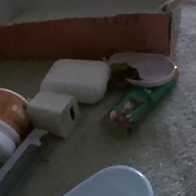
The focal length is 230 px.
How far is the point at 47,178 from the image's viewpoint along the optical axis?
14.6cm

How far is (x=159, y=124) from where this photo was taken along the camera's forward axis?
0.162m

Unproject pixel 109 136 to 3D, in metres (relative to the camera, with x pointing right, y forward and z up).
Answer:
(0.009, 0.162, -0.027)

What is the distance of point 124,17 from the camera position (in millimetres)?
185

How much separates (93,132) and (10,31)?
0.483 feet

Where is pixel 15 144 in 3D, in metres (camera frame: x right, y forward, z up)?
(-0.058, 0.153, -0.031)

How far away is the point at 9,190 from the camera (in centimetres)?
14.1

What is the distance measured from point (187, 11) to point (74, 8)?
167mm

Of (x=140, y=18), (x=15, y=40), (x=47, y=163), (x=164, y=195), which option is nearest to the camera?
(x=164, y=195)

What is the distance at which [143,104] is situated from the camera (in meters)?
0.166

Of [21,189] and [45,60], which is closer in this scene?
[21,189]

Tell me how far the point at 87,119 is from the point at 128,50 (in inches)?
3.05

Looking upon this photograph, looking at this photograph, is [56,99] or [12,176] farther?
[56,99]

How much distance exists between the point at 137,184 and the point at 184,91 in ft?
0.319

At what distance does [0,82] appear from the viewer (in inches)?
9.40

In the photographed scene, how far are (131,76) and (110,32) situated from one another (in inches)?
1.78

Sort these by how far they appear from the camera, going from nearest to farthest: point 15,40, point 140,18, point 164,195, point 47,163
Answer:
point 164,195 < point 47,163 < point 140,18 < point 15,40

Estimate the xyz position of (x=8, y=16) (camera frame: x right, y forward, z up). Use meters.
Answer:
(-0.155, 0.376, 0.154)

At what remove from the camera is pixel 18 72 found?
0.244 metres

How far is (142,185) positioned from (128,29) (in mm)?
130

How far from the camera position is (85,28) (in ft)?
0.665

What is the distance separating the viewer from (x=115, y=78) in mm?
188
